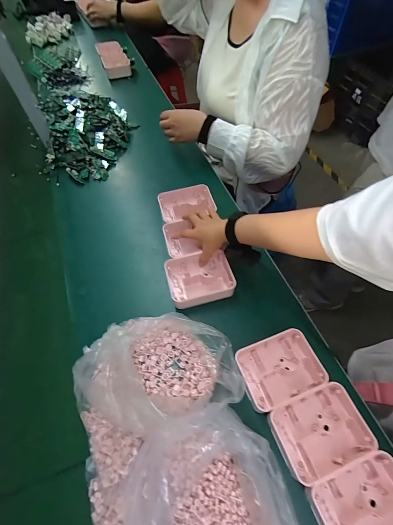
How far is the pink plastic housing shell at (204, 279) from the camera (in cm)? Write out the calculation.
Edges: (168, 287), (232, 272)
Physical span: about 13.6 cm
Apparent span = sqrt((232 - 168)^2 + (287 - 272)^2) = 66 px
Focal length: about 270 px
Depth = focal length * physical span / apparent span = 270 * 13.6 / 66 = 55.6 cm
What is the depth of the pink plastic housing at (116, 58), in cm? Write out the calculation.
Edges: (107, 41), (121, 78)
Physical span: about 16.2 cm
Apparent span = sqrt((121 - 107)^2 + (78 - 41)^2) = 40 px
Depth = focal length * physical span / apparent span = 270 * 16.2 / 40 = 109.3 cm
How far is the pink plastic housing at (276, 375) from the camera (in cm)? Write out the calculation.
Edges: (245, 385), (313, 351)
Physical span: about 13.1 cm
Apparent span = sqrt((313 - 245)^2 + (385 - 351)^2) = 76 px
Depth = focal length * physical span / apparent span = 270 * 13.1 / 76 = 46.5 cm
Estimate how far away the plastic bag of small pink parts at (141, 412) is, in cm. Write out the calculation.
Edges: (76, 399), (231, 344)
Physical span: about 27.3 cm
Apparent span = sqrt((231 - 76)^2 + (399 - 344)^2) = 164 px
Depth = focal length * physical span / apparent span = 270 * 27.3 / 164 = 44.9 cm
